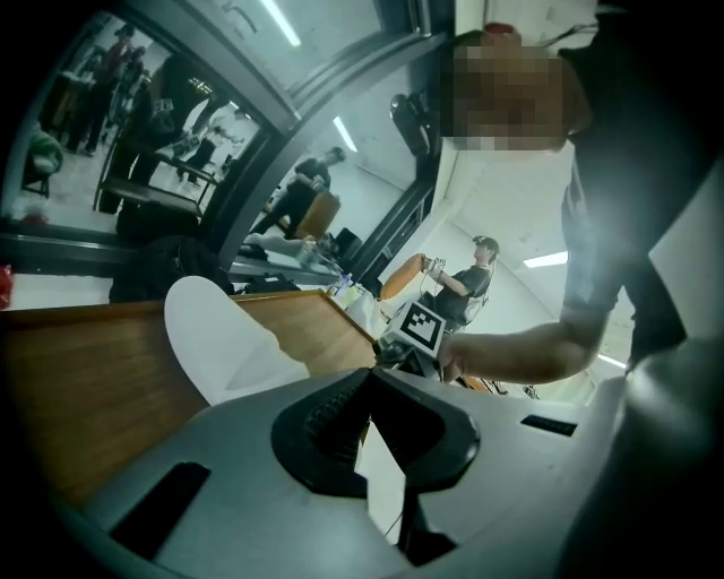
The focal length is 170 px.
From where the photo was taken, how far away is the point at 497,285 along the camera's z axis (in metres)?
3.256

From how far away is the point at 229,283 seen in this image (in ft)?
1.873

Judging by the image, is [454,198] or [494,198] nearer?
[494,198]

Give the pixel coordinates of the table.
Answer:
[91,386]

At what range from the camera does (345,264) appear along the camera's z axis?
88.28 inches

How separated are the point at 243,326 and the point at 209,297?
64 mm

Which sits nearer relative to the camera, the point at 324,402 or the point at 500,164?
the point at 324,402

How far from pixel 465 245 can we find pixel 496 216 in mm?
1021

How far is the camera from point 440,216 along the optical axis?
112.36 inches

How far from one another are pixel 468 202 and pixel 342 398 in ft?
12.471

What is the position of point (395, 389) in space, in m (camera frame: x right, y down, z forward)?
(0.016, 0.054, 0.081)

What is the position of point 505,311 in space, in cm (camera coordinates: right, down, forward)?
(315.0, 54.0, 318.6)

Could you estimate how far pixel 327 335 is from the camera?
1.245 ft

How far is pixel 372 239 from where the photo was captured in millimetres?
2143

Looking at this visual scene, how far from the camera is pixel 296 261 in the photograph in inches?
63.44

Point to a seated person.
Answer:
(471, 271)

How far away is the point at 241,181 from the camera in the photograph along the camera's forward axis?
470mm

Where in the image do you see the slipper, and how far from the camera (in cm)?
(221, 340), 16.0 cm

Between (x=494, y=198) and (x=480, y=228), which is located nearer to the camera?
(x=494, y=198)

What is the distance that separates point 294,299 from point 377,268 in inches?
100.04
